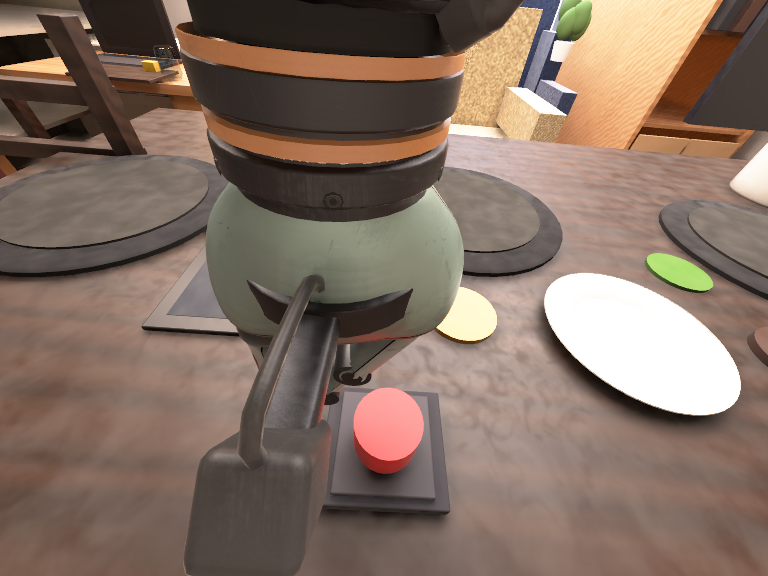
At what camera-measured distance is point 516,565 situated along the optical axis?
221 mm

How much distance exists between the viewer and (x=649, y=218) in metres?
0.64

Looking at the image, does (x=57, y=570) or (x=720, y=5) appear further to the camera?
(x=720, y=5)

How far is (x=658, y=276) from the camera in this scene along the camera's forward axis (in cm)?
48.5

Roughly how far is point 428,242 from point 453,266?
1.5 cm

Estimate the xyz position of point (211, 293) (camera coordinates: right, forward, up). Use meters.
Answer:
(-0.227, 0.380, -0.007)

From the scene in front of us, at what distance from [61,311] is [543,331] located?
0.61m

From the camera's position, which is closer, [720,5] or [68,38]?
[68,38]

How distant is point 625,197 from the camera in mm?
704

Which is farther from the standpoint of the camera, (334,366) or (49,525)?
(49,525)

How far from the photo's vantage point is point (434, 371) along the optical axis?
1.092 feet

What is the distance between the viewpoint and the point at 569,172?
0.79 meters

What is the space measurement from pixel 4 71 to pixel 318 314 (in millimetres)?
2143

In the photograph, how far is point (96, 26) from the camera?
142.9 centimetres

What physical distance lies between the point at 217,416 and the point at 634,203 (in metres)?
0.92

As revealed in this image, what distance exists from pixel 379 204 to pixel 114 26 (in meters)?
2.29

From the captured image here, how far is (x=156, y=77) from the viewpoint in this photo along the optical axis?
1197 mm

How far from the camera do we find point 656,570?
0.738ft

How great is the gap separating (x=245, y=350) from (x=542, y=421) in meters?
0.34

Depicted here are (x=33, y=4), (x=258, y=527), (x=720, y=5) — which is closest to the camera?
(x=258, y=527)

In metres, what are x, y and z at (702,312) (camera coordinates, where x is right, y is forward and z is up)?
(0.481, 0.436, -0.037)

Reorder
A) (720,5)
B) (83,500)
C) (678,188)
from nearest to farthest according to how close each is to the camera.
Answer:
(83,500)
(678,188)
(720,5)

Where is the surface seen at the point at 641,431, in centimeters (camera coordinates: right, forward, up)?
(26.9, 30.1, -15.0)
